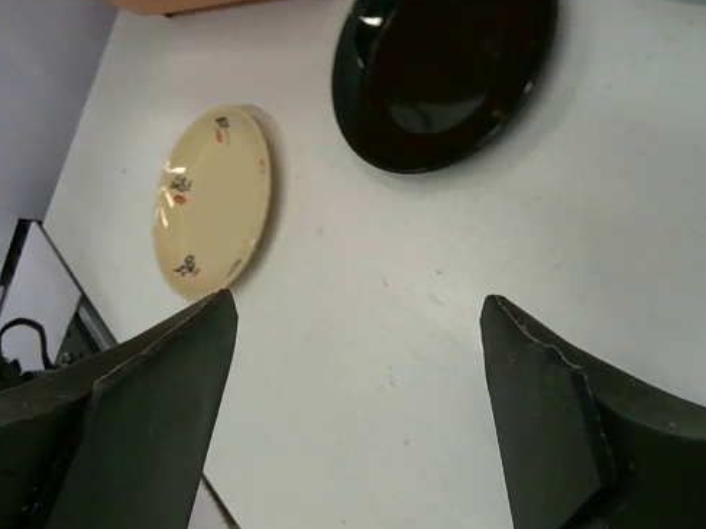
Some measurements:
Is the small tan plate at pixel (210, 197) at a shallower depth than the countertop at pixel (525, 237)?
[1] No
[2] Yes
1

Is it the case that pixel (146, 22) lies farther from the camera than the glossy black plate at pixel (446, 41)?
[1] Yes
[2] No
1

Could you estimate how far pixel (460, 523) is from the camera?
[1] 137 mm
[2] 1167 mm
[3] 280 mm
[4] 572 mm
3

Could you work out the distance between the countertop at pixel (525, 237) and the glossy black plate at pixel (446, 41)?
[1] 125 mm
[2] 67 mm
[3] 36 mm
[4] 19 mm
1

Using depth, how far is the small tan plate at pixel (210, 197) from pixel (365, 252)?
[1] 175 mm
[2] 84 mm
1

